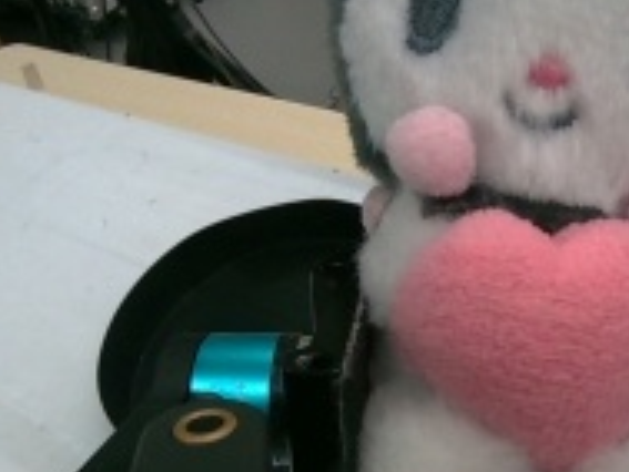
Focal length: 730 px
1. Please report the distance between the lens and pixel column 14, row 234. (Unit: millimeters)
Approximately 497 mm.
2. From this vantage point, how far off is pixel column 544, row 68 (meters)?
0.075 m from the camera.
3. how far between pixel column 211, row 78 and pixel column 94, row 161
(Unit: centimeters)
110.6 cm
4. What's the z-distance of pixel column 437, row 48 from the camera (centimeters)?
It's about 7.9 cm away.
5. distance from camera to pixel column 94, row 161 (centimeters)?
I'd say 53.5 cm.
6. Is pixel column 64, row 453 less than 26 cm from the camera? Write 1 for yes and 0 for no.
0
